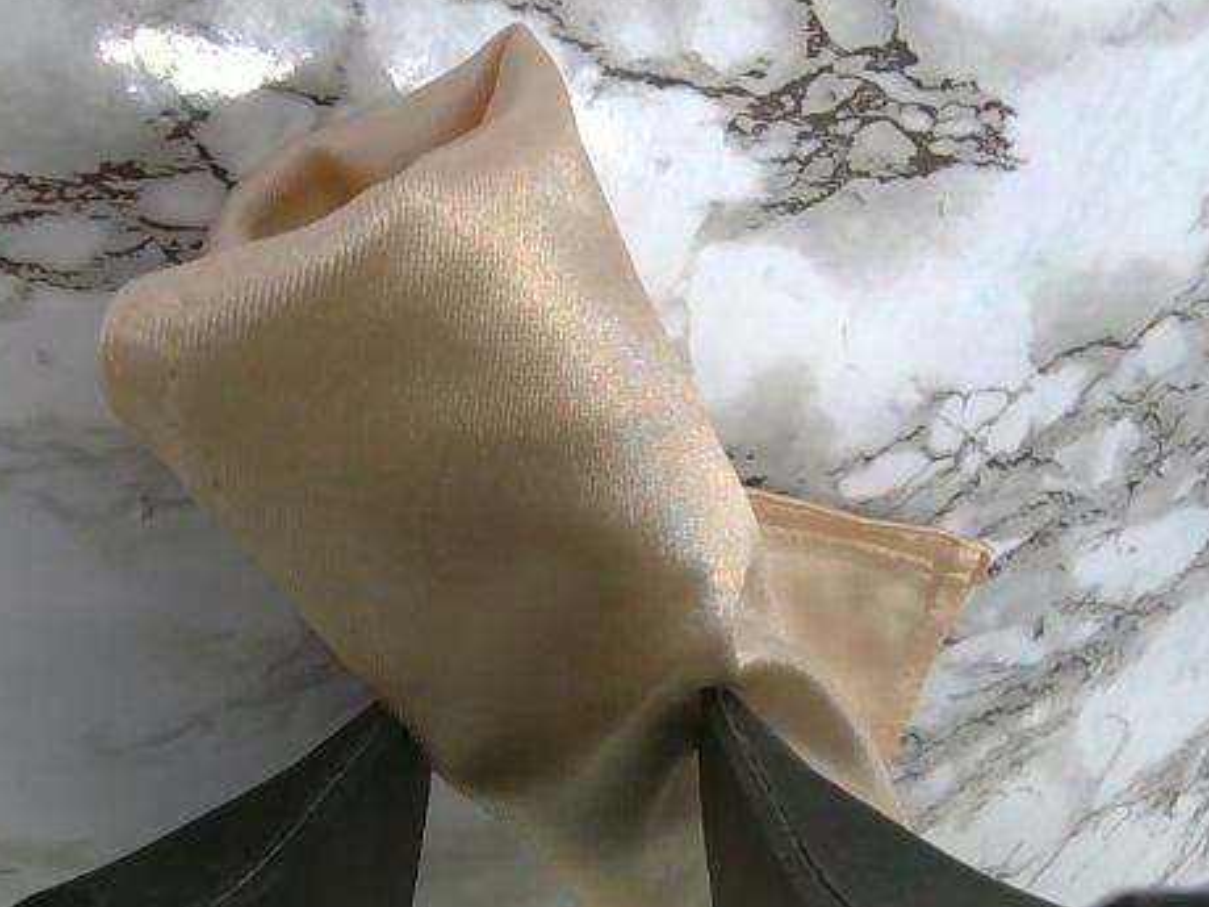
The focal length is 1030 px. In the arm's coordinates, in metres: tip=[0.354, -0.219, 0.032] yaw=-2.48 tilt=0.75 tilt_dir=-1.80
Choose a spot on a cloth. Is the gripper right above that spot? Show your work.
Cloth: at (408, 374)
Spot straight below the gripper: (562, 712)
Error right in the image: about -0.023 m
Error up in the image: about 0.053 m
Image right, in the arm's axes = (cos(yaw), sin(yaw)) = (cos(-2.48), sin(-2.48)) = (-0.789, -0.614)
Image up, in the arm's axes = (-sin(yaw), cos(yaw)) = (0.614, -0.789)
Move = error right * image right + error up * image up = -0.023 * (-0.789, -0.614) + 0.053 * (0.614, -0.789) = (0.051, -0.028) m
Target = tip + move = (0.354, -0.219) + (0.051, -0.028) = (0.405, -0.247) m
Distance to move = sqrt(0.051^2 + (-0.028)^2) = 0.058 m
Lined up (within 0.02 m)? 0.058 >= 0.02, so no
